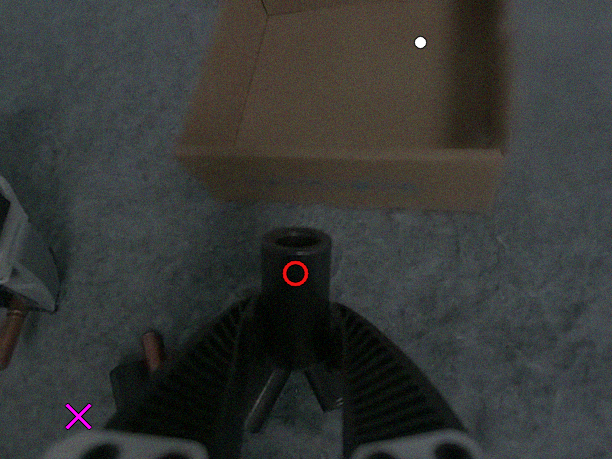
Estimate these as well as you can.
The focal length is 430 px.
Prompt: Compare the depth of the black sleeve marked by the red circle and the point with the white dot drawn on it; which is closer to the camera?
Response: black sleeve marked by the red circle

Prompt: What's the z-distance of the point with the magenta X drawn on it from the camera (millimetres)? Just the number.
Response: 228

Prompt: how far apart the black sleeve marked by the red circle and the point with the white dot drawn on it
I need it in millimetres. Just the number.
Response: 202

